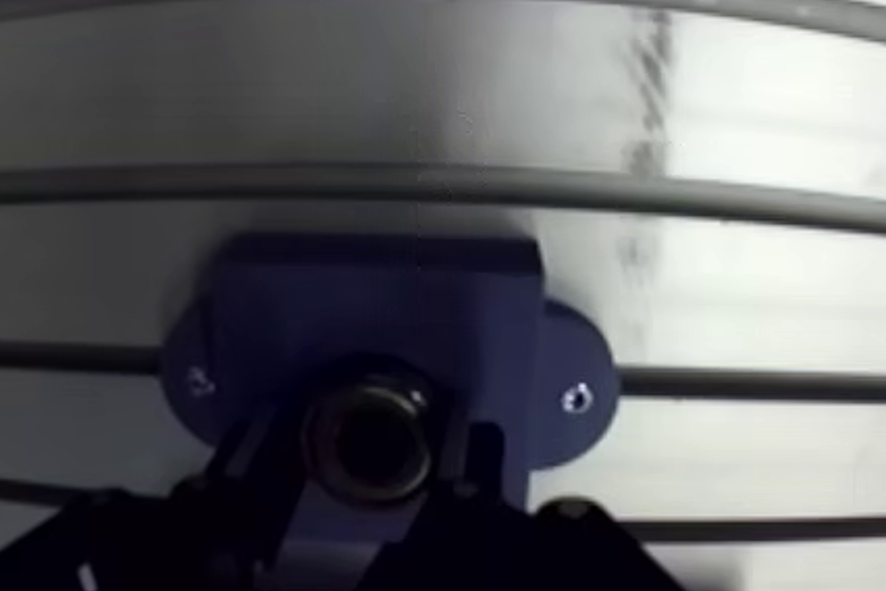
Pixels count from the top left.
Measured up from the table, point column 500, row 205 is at 0 cm.
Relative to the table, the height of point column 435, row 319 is 2 cm.
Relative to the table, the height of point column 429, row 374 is 2 cm.
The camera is 18 cm above the table.
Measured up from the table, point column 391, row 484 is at 4 cm.
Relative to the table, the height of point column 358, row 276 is 2 cm.
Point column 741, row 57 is 0 cm above the table.
